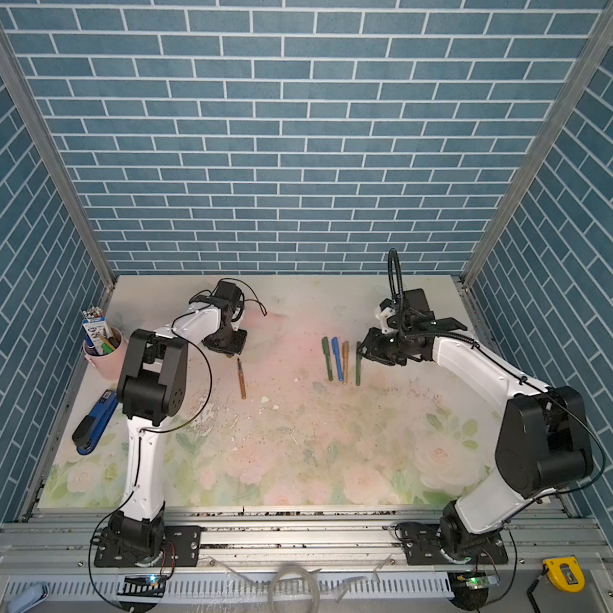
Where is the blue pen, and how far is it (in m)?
(334, 343), 1.068 m
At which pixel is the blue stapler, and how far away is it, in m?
(86, 435), 0.856 m
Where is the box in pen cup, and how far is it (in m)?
(94, 321), 0.870 m
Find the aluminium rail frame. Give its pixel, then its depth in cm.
(255, 559), 74.4 cm
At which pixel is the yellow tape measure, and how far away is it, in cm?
(566, 573), 70.6 cm
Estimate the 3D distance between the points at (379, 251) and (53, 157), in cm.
93.4
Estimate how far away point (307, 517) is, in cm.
81.8
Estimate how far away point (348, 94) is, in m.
0.84
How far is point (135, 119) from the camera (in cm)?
88.1
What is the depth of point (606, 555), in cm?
75.4
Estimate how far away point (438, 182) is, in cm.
101.0
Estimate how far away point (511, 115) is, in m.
0.88
